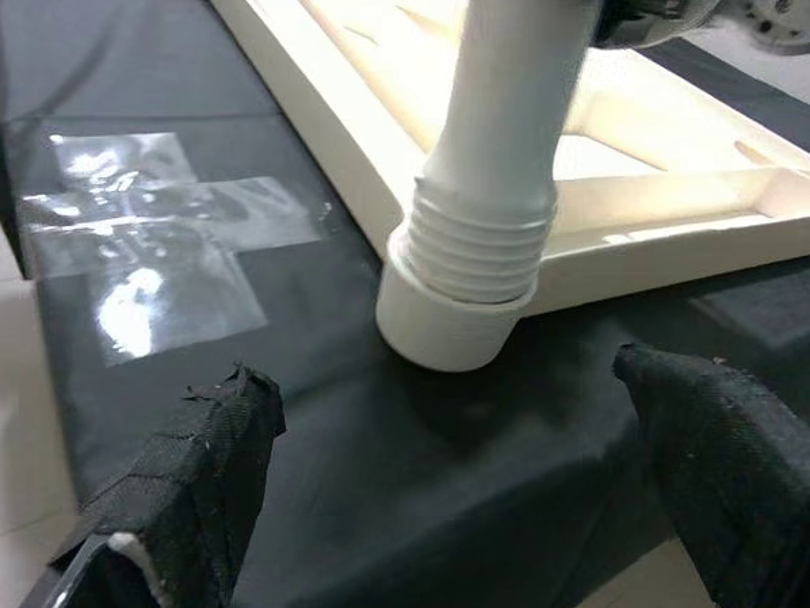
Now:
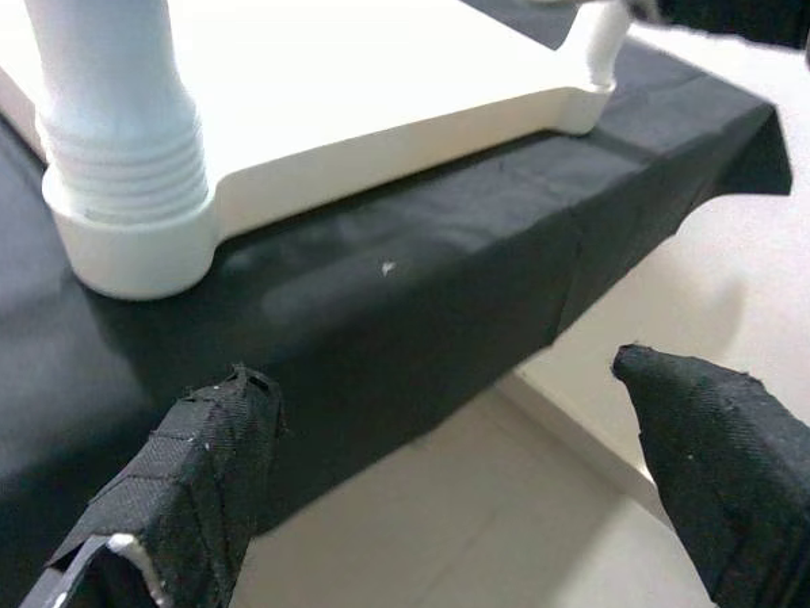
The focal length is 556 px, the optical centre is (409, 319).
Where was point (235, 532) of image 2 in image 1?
on the gripper
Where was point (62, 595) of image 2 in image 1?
on the gripper
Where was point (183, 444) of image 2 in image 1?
on the gripper
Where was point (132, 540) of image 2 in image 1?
on the gripper
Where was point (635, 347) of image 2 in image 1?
on the gripper
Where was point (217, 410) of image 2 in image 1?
on the gripper
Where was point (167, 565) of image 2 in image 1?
on the gripper
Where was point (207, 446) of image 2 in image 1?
on the gripper
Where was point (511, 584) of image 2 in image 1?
out of view
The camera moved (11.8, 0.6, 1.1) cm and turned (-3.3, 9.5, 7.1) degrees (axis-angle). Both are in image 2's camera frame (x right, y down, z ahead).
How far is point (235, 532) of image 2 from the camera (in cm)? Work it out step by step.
Same point in image 1: it moves with the camera, so can't triangulate
Depth by eye ≈ 8.2 cm
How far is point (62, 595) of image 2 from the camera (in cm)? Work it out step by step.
Same point in image 1: it moves with the camera, so can't triangulate
Depth by eye ≈ 5.6 cm
